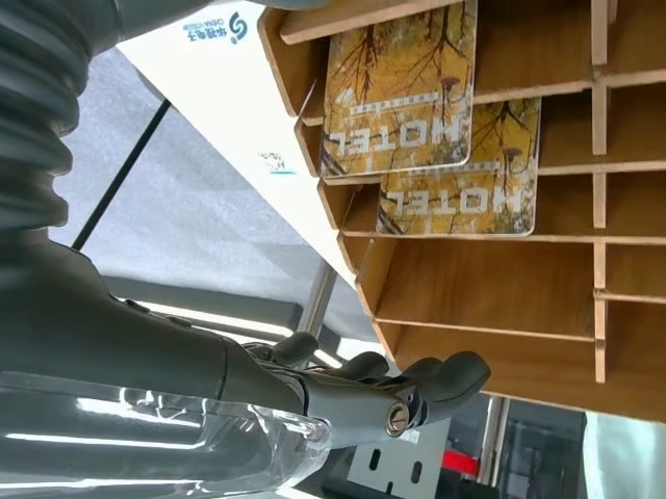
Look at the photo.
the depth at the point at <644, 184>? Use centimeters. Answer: 14.5 cm
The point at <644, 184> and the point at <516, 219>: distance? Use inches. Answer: 1.9 in
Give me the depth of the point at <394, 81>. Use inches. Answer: 5.9 in
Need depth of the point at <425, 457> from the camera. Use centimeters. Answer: 101.0 cm
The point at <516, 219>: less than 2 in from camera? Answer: no
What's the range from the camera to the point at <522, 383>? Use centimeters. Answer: 20.2 cm
